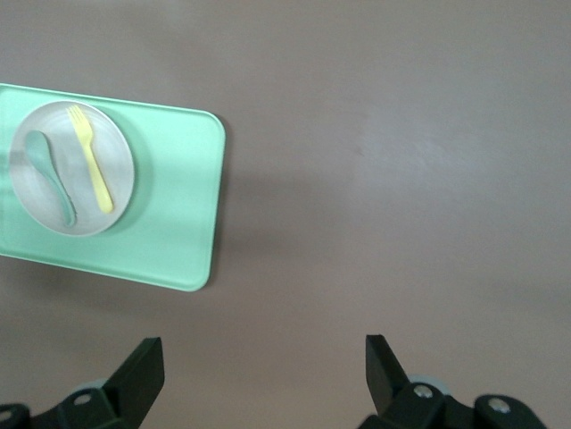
The estimated width of the plate near 37,196 is 18.6 centimeters.
The estimated distance from the plate near 37,196 to the tray near 159,243 is 20.4 centimeters.
The distance from the camera to the fork near 84,131 comes out to 50.6 centimeters.
The actual distance between the fork near 84,131 and the spoon near 38,154 is close to 7.0 centimeters.
